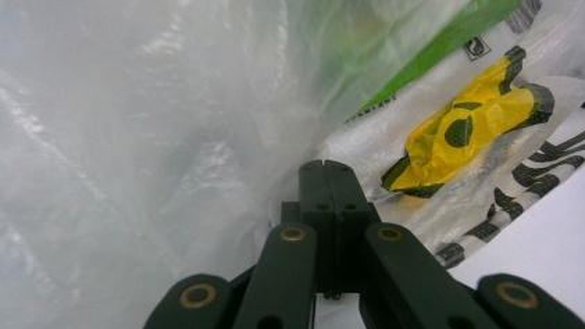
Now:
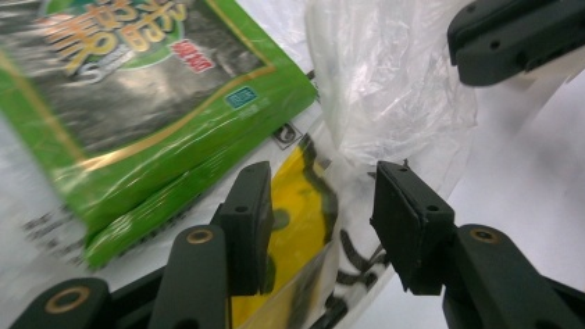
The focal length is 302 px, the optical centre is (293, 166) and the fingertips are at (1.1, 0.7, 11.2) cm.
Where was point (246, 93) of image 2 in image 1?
out of view
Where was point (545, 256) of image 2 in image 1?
out of view
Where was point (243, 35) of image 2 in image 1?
out of view
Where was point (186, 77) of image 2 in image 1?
out of view
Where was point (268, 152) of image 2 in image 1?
[458, 62]
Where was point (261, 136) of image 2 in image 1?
[452, 47]
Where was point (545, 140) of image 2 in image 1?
out of view
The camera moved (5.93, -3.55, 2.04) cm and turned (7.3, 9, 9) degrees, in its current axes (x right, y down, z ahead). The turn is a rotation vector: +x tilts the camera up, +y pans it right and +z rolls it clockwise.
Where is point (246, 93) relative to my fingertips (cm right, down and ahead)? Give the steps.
In image 1: out of view, so can't triangulate
Estimated depth: about 12.7 cm
Right of the camera = (x - centre x) * depth / focal length = (246 - 293) * 12.7 / 302 = -2.0 cm
Down from the camera = (y - centre y) * depth / focal length = (93 - 166) * 12.7 / 302 = -3.1 cm
From the fingertips = (right, down, depth) - fingertips = (-2.0, -3.1, 12.7) - (1.1, 0.7, 11.2) = (-3.1, -3.8, 1.5) cm
Between the fingers? no
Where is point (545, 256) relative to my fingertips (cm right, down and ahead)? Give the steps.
In image 1: out of view, so can't triangulate
Estimated depth: about 17.6 cm
Right of the camera: about 14.9 cm
Down from the camera: about 5.3 cm
From the fingertips = (right, down, depth) - fingertips = (14.9, 5.3, 17.6) - (1.1, 0.7, 11.2) = (13.8, 4.6, 6.4) cm
Between the fingers? no
